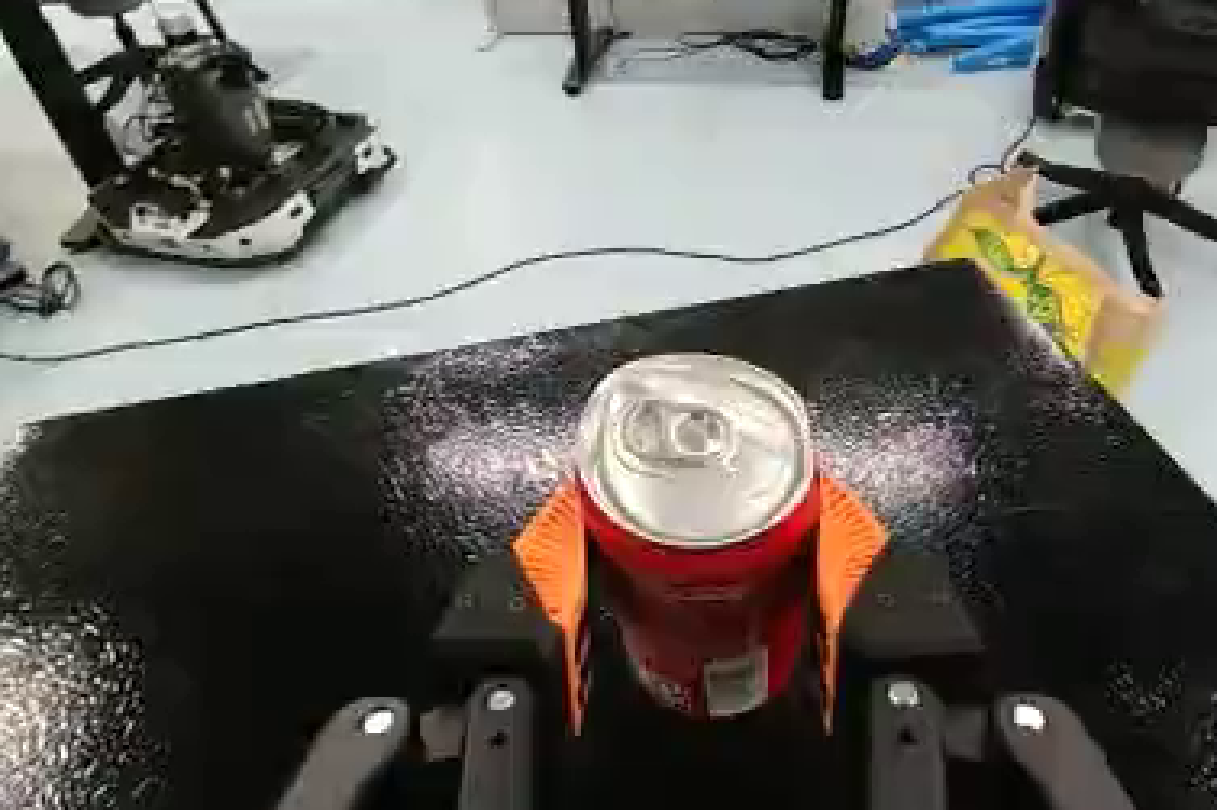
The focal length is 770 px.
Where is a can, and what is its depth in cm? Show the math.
Position in the image: (698, 453)
Opposite edges: (592, 537), (811, 537)
Apparent size = 811 - 592 = 219 px
True size ~ 4.9 cm
Distance = focal length * true size / apparent size = 770 * 4.9 / 219 = 17.2 cm
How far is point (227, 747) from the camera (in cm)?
23.4
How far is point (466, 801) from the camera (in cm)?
10.8
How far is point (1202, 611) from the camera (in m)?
0.26
